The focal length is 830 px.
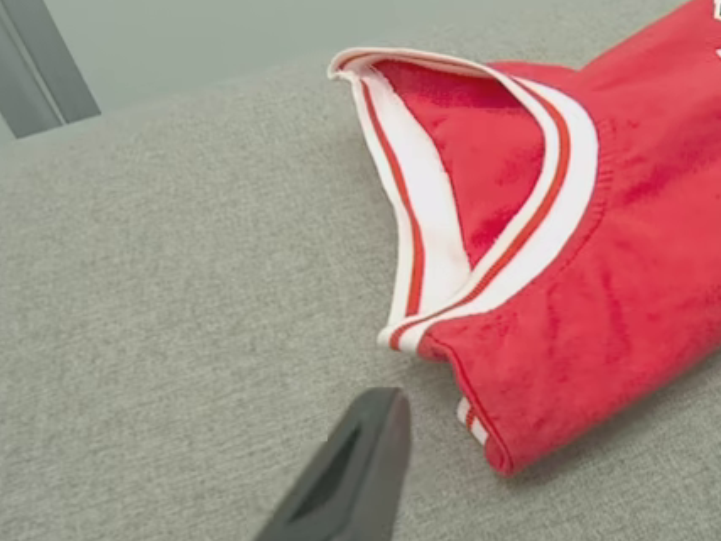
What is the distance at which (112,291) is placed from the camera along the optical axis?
1.005ft

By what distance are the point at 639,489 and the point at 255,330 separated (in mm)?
130

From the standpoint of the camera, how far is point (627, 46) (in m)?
0.319

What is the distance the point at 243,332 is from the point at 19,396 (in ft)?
0.222

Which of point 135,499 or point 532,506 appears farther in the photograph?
point 135,499

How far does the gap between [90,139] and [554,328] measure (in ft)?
0.996

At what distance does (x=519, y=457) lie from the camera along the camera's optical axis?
18.7 cm

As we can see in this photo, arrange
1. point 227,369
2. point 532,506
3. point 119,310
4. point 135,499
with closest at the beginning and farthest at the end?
point 532,506 → point 135,499 → point 227,369 → point 119,310

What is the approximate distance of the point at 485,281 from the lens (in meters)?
0.227

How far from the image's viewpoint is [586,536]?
18.4cm

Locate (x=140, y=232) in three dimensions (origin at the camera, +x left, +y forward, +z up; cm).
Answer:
(7.9, 33.5, 1.3)

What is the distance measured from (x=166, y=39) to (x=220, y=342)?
58.4cm

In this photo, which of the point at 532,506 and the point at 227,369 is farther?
the point at 227,369

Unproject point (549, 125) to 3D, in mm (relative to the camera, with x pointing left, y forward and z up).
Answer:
(-61, 269, 47)

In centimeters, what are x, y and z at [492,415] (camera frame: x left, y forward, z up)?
(-3.0, 18.8, -3.3)

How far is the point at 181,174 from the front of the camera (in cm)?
36.9

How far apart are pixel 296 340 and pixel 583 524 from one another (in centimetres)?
10.9

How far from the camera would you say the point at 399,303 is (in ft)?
0.772

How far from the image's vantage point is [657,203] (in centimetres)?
23.3

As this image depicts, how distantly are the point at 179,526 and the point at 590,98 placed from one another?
183mm

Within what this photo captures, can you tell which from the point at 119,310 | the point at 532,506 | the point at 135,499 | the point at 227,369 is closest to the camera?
the point at 532,506

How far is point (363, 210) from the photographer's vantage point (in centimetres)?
31.0
